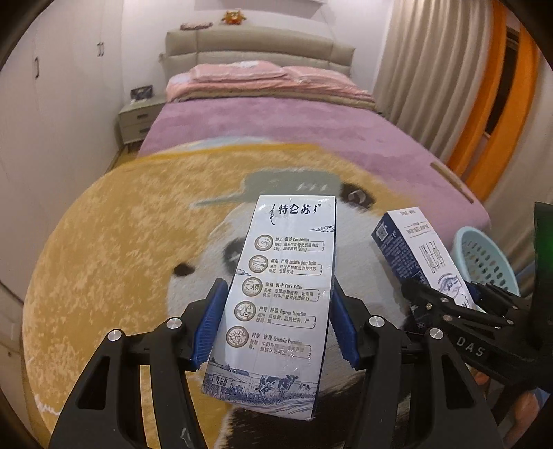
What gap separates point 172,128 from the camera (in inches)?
32.30

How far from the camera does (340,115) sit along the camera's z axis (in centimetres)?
122.2

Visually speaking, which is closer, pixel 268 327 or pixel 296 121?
pixel 268 327

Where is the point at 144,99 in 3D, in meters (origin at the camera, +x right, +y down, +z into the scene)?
(-1.306, -1.277, 1.517)

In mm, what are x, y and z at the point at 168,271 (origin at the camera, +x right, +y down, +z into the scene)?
(-103, 41, 181)

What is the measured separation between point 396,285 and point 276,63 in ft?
6.903

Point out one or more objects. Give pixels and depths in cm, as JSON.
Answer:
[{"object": "nightstand", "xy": [137, 121], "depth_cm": 146.0}, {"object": "purple bedspread", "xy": [276, 121], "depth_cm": 96.4}, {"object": "panda blanket", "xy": [114, 241], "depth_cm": 18.9}]

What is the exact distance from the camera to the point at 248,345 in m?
0.090

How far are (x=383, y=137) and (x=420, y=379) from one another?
1322mm

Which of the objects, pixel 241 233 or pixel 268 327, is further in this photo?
pixel 241 233

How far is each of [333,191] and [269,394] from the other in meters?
0.256

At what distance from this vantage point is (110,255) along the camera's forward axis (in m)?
0.178

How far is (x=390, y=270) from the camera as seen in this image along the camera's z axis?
20.8cm

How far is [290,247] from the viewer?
0.120 m

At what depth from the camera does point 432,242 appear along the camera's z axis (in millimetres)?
167

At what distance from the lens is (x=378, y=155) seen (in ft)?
2.829

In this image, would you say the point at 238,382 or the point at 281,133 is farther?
the point at 281,133

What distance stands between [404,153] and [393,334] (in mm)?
1212
